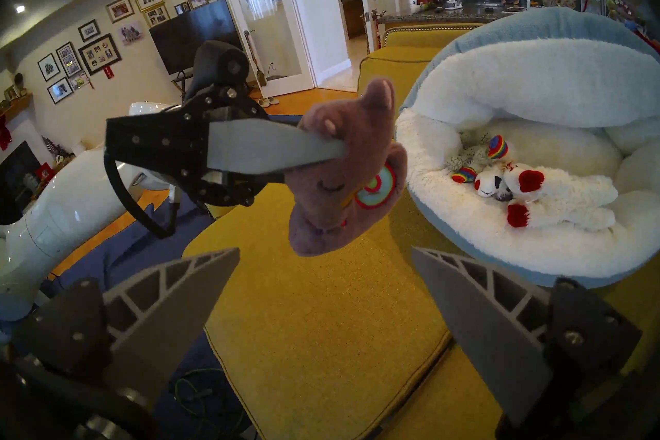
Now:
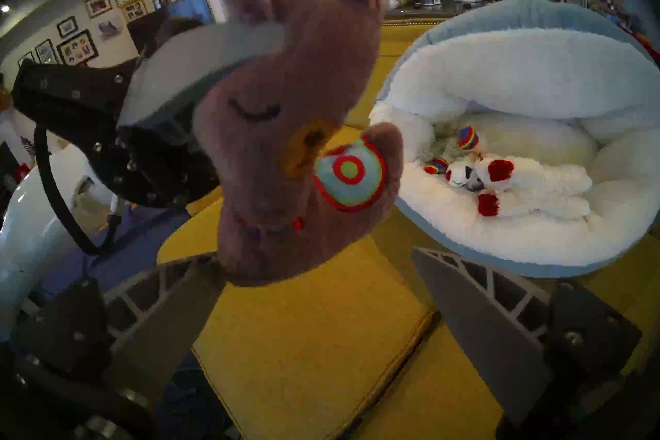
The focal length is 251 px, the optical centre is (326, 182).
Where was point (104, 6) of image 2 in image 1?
[126, 10]
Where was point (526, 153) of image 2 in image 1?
[553, 162]
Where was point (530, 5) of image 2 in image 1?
[558, 15]
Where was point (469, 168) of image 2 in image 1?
[498, 178]
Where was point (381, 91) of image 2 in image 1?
[408, 98]
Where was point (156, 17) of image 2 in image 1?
[178, 22]
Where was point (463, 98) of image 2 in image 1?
[490, 105]
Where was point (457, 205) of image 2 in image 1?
[486, 215]
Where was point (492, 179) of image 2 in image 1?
[523, 189]
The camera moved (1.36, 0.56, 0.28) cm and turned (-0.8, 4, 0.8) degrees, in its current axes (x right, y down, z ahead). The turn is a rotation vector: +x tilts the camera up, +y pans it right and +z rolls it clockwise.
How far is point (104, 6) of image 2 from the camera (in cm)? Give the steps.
Same point in image 1: (126, 10)
Lens distortion: too large to triangulate
Depth: about 303.0 cm
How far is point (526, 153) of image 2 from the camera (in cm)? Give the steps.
Same point in image 1: (553, 162)
Lens distortion: too large to triangulate
Depth: about 40.8 cm
